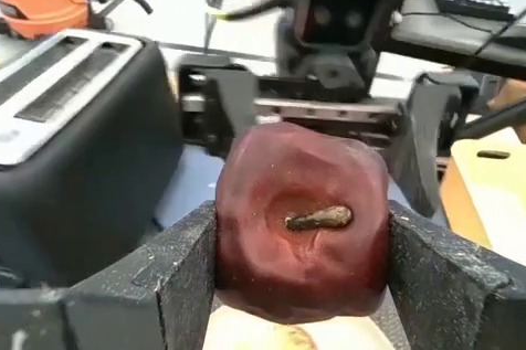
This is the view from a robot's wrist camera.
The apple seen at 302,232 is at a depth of 9.0 cm.
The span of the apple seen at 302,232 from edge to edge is 4.4 cm.
